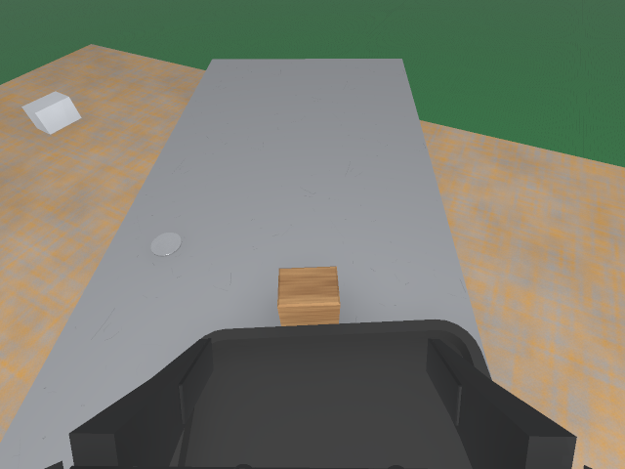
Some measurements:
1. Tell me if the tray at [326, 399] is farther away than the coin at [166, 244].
No
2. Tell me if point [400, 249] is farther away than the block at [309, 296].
Yes
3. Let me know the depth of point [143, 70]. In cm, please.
Roughly 49.6 centimeters
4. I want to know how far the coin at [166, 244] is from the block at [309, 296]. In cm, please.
Roughly 13.9 centimeters
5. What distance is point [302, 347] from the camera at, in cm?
Roughly 21.9 centimeters
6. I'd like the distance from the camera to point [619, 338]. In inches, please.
Roughly 8.8 inches
